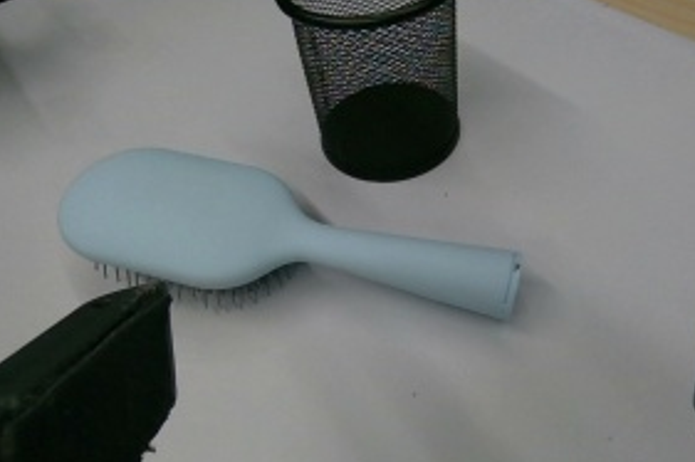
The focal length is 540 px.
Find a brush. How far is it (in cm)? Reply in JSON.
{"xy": [265, 226], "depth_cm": 24.5}
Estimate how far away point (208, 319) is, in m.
0.26
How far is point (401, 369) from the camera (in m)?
0.23
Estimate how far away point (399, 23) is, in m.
0.22
